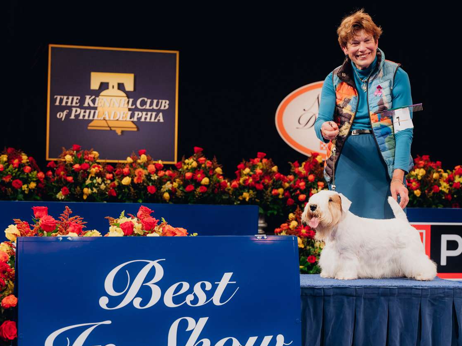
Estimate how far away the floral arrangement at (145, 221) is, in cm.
244.1
